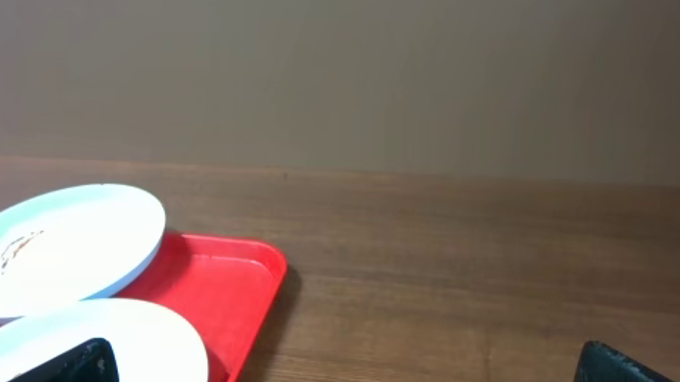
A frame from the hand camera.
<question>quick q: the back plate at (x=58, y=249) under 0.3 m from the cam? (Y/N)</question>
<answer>N</answer>
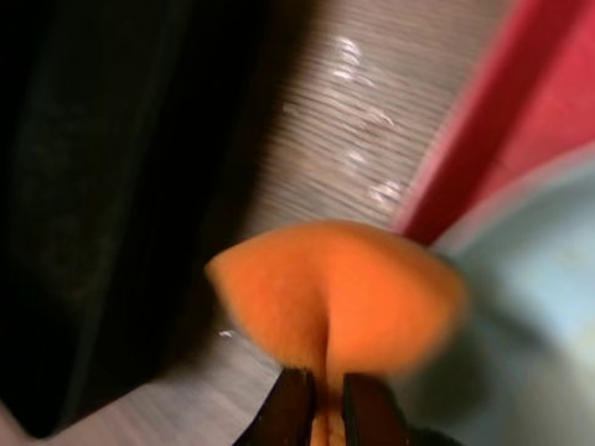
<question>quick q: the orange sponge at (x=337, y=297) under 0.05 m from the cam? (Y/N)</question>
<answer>N</answer>
